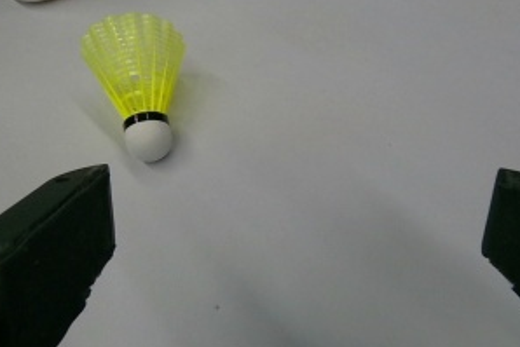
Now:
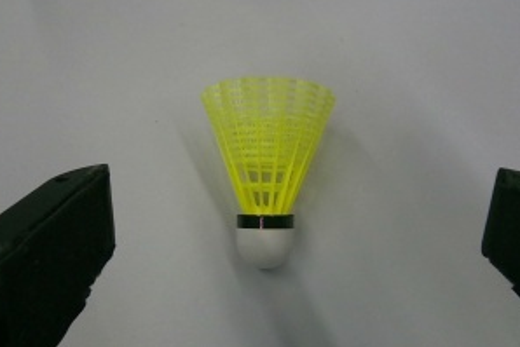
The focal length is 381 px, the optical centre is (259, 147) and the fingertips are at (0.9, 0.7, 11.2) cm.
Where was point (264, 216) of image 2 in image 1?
[139, 114]
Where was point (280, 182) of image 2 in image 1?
[147, 89]
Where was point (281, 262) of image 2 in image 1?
[162, 148]
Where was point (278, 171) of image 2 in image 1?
[144, 81]
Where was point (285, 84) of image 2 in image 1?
[134, 18]
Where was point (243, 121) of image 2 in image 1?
[110, 50]
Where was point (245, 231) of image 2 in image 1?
[127, 130]
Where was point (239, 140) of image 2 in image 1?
[110, 65]
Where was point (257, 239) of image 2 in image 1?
[137, 131]
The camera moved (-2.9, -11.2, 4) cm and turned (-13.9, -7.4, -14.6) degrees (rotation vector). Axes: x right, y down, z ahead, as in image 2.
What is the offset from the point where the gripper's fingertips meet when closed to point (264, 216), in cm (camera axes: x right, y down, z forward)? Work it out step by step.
In image 1: (139, 114)
Lens distortion: small
Corrected for the turn = (139, 114) rotated by (13.9, 7.4, 14.6) degrees = (210, -4)
Disparity in y = -4 - 216 = -220 px
Pixels from centre = -4 - 147 = -151 px
Depth = (focal length · move down - pixels from centre · move ahead) / disparity = (381 · (-11.2) - (-151) · 4) / (-220) = (-4267.2 - (-604)) / (-220) = -3663.2 / (-220) = 16.7 cm
Right of the camera = (x - centre x) · depth / focal length = (264 - 259) · 16.7 / 381 = 0.2 cm
Down from the camera = (y - centre y) · depth / focal length = (216 - 147) · 16.7 / 381 = 3.0 cm
From the fingertips = (right, down, depth) - fingertips = (0.2, 3.0, 16.7) - (0.9, 0.7, 11.2) = (-0.7, 2.3, 5.5) cm
Would the fingertips close on that exact spot? no
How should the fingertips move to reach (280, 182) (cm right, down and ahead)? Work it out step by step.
In image 1: (147, 89)
Lens distortion: small
Corrected for the turn = (147, 89) rotated by (13.9, 7.4, 14.6) degrees = (223, -30)
Disparity in y = -30 - 182 = -212 px
Pixels from centre = -30 - 147 = -177 px
Depth = (focal length · move down - pixels from centre · move ahead) / disparity = (381 · (-11.2) - (-177) · 4) / (-212) = (-4267.2 - (-708)) / (-212) = -3559.2 / (-212) = 16.8 cm
Right of the camera = (x - centre x) · depth / focal length = (280 - 259) · 16.8 / 381 = 0.9 cm
Down from the camera = (y - centre y) · depth / focal length = (182 - 147) · 16.8 / 381 = 1.5 cm
From the fingertips = (right, down, depth) - fingertips = (0.9, 1.5, 16.8) - (0.9, 0.7, 11.2) = (0.0, 0.8, 5.6) cm
Would the fingertips close on that exact spot? no
